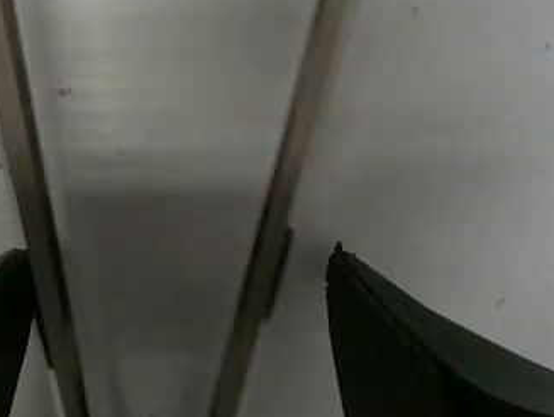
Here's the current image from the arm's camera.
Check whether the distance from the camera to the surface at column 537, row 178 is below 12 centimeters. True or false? False
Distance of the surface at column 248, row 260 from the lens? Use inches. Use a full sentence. The estimated depth of the surface at column 248, row 260 from the camera is 6.0 inches.
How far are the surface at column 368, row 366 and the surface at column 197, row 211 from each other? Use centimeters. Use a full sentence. Measured in 3D, the distance from the surface at column 368, row 366 to the surface at column 197, row 211 is 5.1 centimeters.
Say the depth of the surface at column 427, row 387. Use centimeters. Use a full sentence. From the lens, the surface at column 427, row 387 is about 8.9 centimeters away.
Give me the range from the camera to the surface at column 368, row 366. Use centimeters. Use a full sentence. The distance from the camera to the surface at column 368, row 366 is 12.0 centimeters.
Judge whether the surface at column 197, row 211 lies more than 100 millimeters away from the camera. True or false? True
